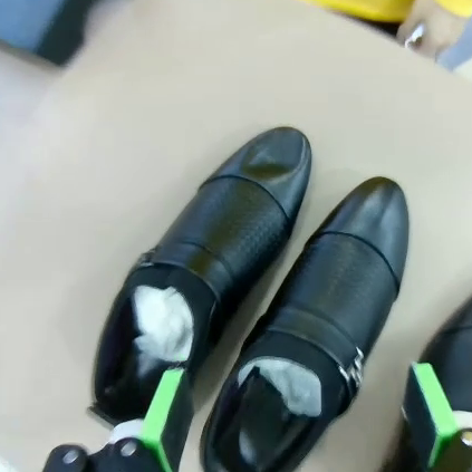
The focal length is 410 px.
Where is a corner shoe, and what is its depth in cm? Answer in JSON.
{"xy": [182, 292], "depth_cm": 24.0}
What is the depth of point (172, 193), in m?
0.347
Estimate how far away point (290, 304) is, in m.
0.262
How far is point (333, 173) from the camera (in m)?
0.350
